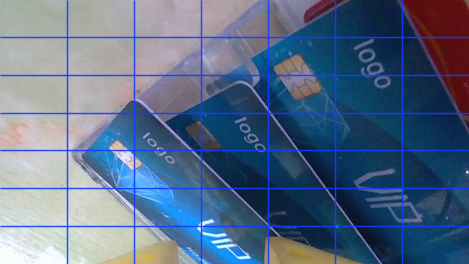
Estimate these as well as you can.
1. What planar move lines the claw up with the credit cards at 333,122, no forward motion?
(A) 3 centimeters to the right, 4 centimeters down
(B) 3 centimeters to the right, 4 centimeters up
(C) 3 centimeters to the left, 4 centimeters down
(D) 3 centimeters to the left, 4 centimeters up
B
